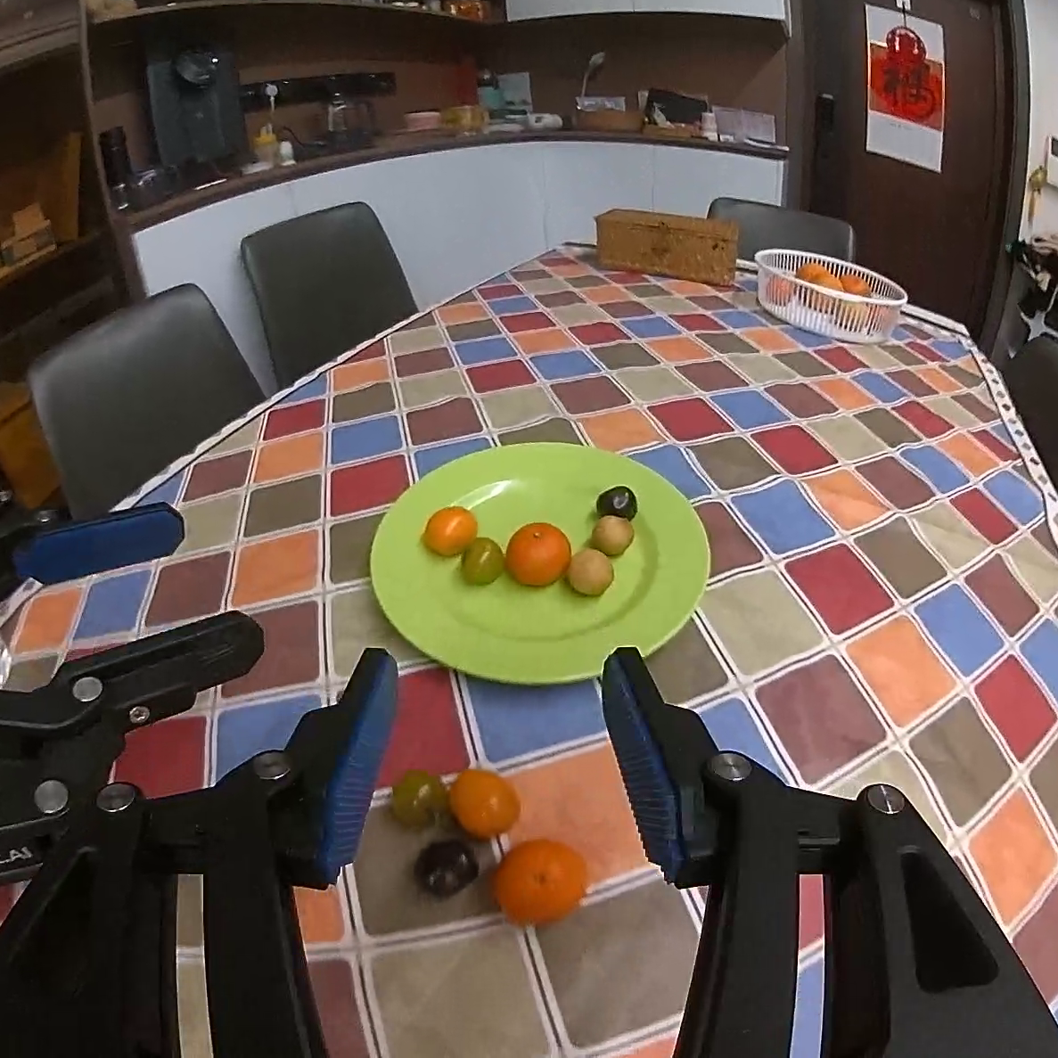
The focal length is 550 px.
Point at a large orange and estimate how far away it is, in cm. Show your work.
Location: (538, 553)
Edge pixels: (523, 583), (552, 525)
Span in the image = √((552 - 523)² + (583 - 525)²) = 65 px
Physical span ≈ 4.0 cm
Distance from the camera = focal length · physical span / span in the image = 550 · 4.0 / 65 = 33.8 cm
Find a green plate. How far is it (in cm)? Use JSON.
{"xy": [514, 633], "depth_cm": 31.5}
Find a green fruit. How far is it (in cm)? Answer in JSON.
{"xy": [420, 794], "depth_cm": 22.4}
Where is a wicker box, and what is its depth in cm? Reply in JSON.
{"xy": [633, 239], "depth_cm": 85.9}
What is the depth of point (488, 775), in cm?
22.9
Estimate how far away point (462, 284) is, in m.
1.59
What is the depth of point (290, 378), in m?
1.03
